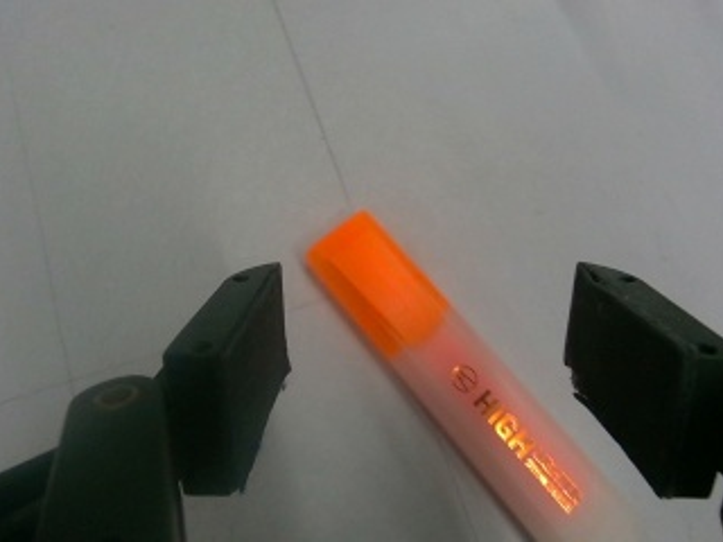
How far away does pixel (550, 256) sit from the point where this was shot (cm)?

about 16.1 cm

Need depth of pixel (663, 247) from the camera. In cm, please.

about 16.5 cm

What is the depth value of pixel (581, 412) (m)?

about 0.148 m

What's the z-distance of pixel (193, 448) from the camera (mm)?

about 72 mm

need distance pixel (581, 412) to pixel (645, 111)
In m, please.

about 0.115 m

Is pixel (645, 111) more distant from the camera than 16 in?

nope

